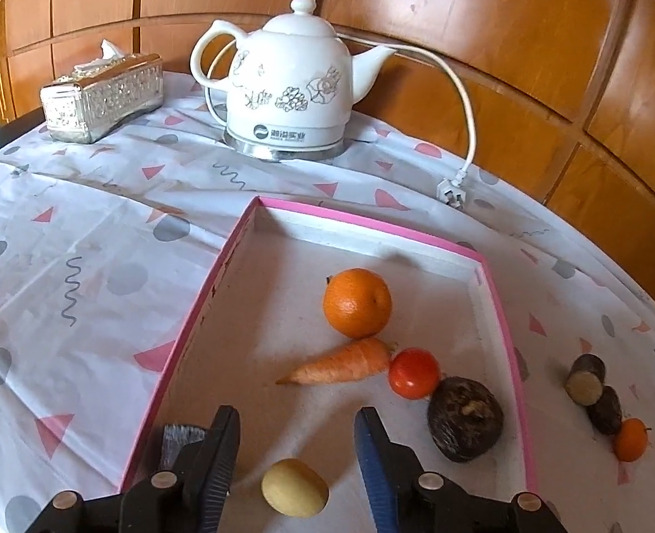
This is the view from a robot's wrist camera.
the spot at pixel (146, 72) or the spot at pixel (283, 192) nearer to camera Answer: I'd say the spot at pixel (283, 192).
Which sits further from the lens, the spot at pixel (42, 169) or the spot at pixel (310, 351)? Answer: It's the spot at pixel (42, 169).
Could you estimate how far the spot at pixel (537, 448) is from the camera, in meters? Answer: The spot at pixel (537, 448) sits about 0.173 m away.
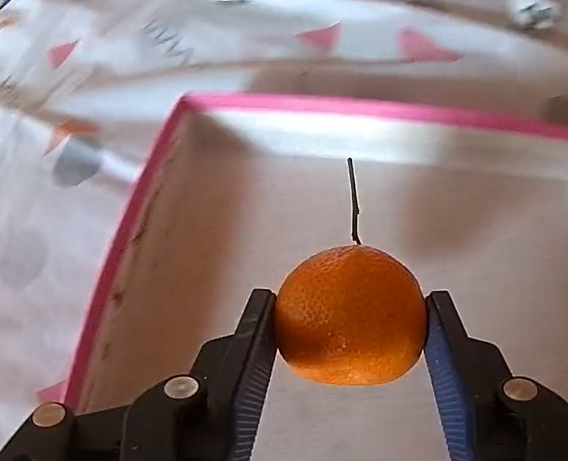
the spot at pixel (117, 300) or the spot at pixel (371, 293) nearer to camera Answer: I'd say the spot at pixel (371, 293).
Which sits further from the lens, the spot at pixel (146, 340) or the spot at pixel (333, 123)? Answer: It's the spot at pixel (333, 123).
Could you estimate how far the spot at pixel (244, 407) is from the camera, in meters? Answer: The spot at pixel (244, 407) sits about 0.081 m away.
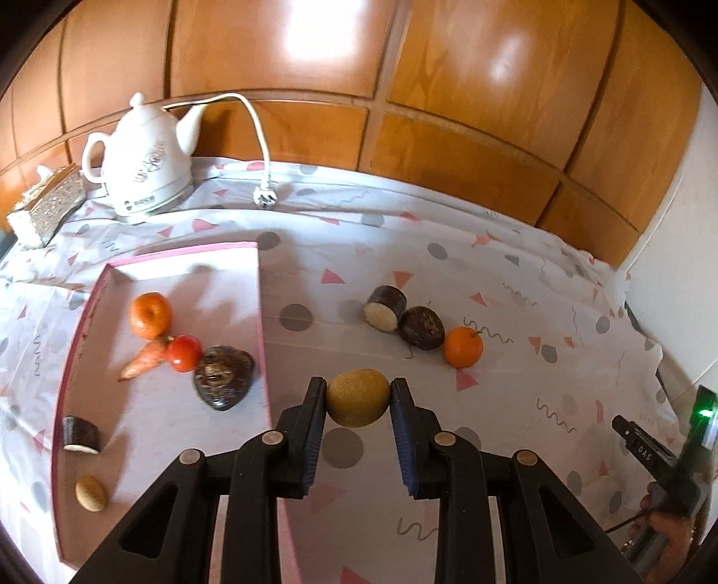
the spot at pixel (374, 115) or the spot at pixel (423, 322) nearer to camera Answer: I'd say the spot at pixel (423, 322).
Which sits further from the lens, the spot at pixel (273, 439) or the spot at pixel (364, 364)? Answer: It's the spot at pixel (364, 364).
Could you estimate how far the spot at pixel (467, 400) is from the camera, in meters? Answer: The spot at pixel (467, 400) sits about 0.226 m away.
